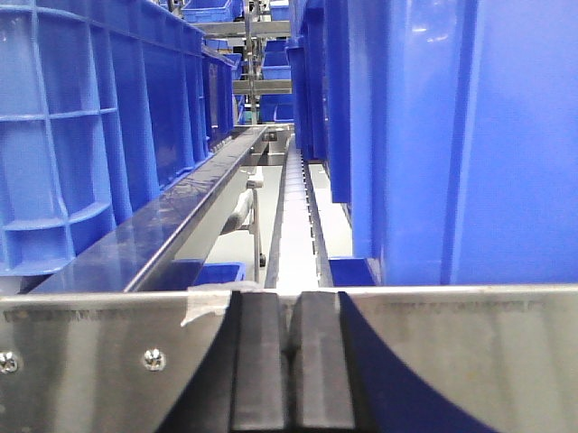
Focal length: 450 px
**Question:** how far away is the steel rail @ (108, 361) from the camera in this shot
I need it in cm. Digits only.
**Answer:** 12.2

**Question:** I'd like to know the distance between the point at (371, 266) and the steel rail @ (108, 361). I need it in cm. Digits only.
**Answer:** 14.3

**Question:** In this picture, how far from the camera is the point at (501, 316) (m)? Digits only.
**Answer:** 0.161

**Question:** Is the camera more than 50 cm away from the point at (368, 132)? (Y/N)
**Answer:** N

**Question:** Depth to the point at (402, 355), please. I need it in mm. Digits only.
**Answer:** 141

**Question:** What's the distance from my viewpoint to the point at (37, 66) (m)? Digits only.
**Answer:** 0.213

